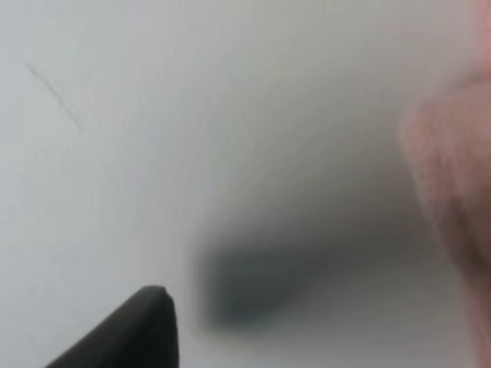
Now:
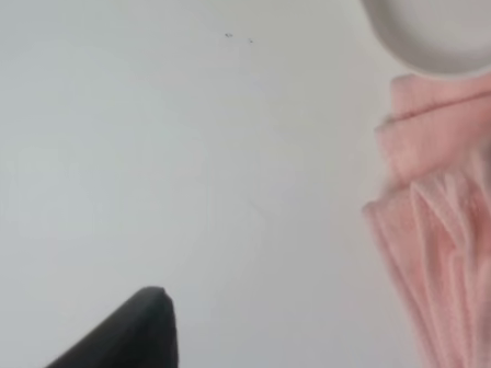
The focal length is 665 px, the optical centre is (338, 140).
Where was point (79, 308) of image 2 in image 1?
out of view
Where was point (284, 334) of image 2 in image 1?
hidden
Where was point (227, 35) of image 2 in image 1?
out of view
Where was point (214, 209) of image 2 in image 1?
out of view
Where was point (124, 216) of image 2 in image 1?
out of view
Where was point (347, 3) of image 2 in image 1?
out of view
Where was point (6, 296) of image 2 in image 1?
out of view
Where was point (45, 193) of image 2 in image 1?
out of view
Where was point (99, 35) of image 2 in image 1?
out of view
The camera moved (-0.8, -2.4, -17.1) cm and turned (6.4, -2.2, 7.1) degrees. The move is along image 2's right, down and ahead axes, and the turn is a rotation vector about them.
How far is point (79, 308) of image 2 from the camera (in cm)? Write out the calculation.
Match in image 1: out of view, so can't triangulate
Depth ~ 30.1 cm
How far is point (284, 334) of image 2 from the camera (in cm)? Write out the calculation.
Match in image 1: hidden, so can't triangulate
Depth ~ 29.7 cm
